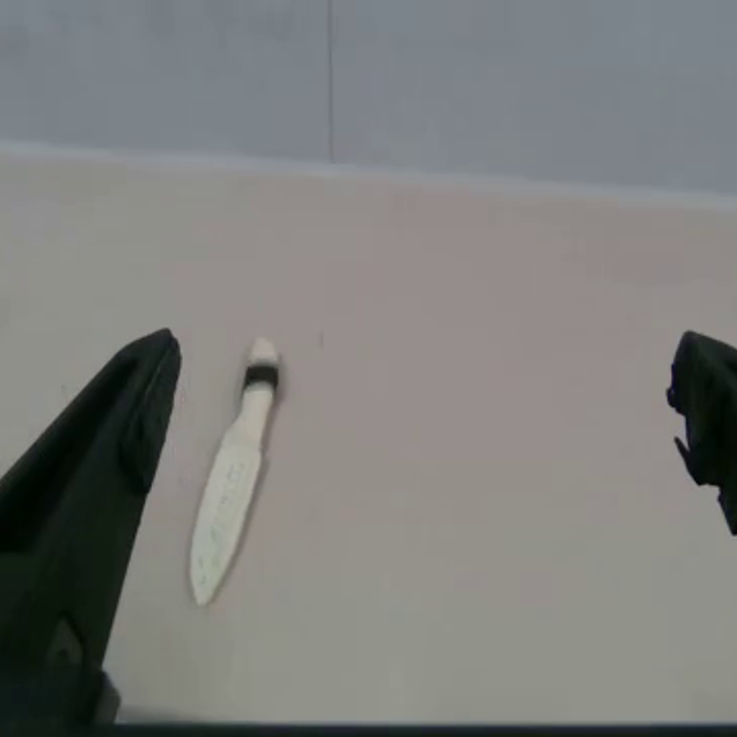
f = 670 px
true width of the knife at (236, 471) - 2.8 cm.
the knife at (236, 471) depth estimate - 37.5 cm.
